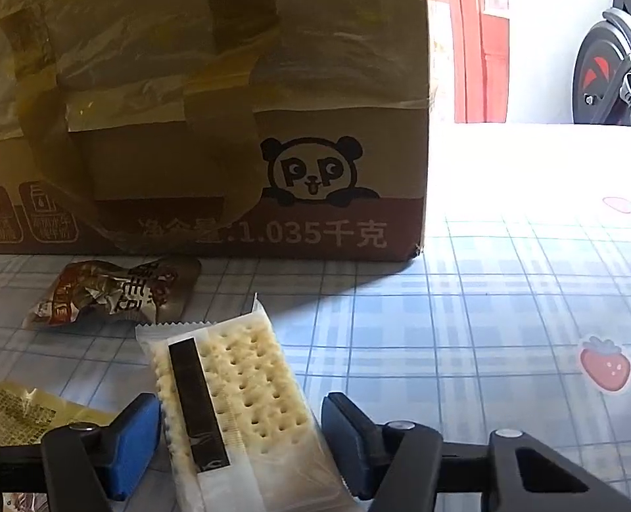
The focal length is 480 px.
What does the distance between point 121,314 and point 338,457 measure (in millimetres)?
145

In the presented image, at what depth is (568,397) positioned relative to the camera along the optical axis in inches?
6.47

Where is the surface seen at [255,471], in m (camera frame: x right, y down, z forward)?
(-0.014, 0.054, 0.115)

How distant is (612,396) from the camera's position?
0.528 feet

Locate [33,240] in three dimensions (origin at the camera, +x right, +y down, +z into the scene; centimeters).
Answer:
(-17.3, -1.2, 26.9)

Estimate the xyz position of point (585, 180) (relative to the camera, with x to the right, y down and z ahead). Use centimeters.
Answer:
(19.9, -5.7, 31.8)

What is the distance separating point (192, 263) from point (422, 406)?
0.468 ft

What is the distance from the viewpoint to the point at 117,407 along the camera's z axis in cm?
17.5

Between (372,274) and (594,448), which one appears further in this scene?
(372,274)

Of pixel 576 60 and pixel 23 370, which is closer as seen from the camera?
pixel 23 370

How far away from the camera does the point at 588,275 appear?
225 millimetres

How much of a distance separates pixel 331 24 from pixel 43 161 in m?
0.17

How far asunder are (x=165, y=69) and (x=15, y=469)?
0.581ft

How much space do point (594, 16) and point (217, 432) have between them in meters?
1.70

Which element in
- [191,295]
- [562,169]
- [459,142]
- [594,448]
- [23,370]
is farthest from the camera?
[459,142]

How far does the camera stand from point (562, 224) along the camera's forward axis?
0.27 m

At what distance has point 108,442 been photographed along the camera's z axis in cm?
8.6

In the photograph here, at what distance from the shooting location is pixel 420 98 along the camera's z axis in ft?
0.65

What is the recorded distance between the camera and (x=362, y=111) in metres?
0.20

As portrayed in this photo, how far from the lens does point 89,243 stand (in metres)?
0.26

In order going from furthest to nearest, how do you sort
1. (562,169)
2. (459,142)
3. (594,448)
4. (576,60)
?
(576,60)
(459,142)
(562,169)
(594,448)

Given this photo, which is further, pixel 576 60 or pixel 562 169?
pixel 576 60

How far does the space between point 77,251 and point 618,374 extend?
289mm
